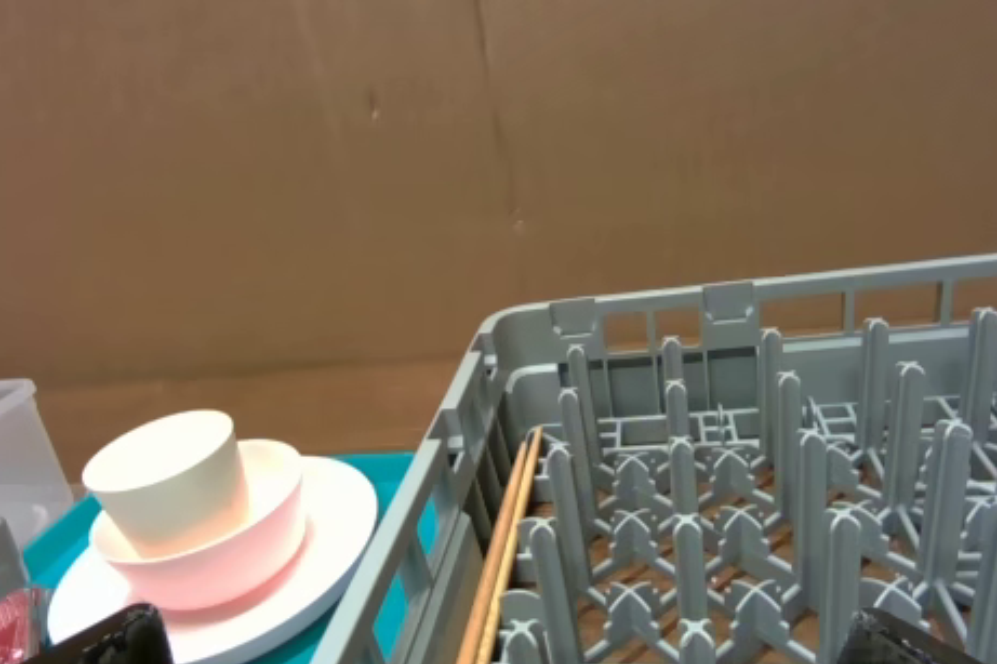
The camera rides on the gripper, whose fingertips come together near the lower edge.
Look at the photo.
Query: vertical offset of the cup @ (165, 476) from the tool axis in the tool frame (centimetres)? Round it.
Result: down by 12 cm
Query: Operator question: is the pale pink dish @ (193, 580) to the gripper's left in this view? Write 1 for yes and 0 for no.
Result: 1
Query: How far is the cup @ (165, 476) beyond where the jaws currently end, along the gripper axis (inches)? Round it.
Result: 9 in
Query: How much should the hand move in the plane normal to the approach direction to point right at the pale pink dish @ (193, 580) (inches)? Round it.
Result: left by 6 in, down by 7 in
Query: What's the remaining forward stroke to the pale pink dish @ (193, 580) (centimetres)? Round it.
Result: 22 cm
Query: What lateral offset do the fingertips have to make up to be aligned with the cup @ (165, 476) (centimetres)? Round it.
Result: left by 17 cm
